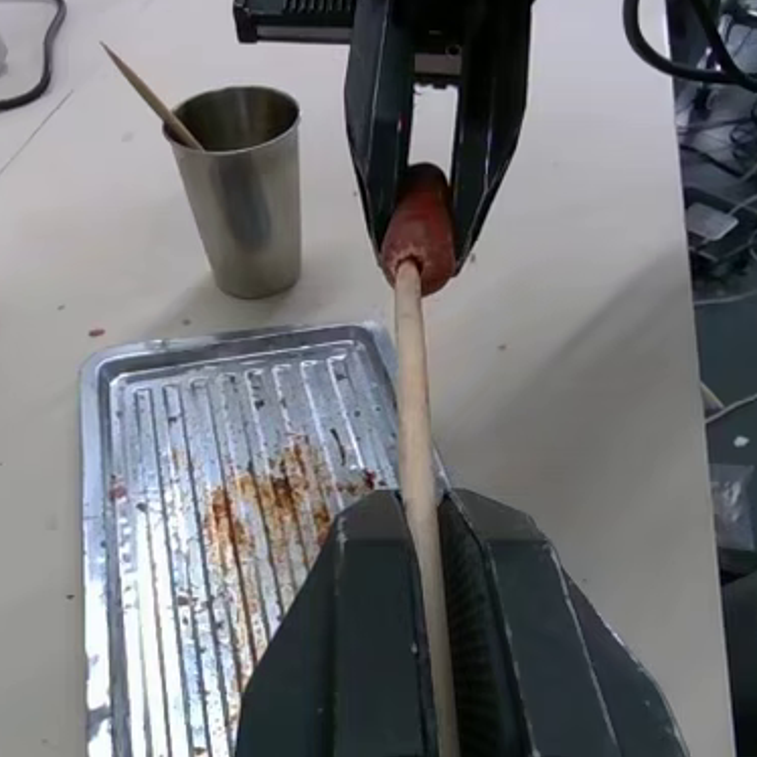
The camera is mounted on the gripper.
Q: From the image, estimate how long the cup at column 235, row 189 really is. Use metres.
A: 0.096 metres
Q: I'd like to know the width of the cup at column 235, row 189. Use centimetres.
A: 5.0 centimetres
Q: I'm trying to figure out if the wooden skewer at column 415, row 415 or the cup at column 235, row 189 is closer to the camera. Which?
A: the wooden skewer
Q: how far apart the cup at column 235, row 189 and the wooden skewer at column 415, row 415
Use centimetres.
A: 27.8 centimetres
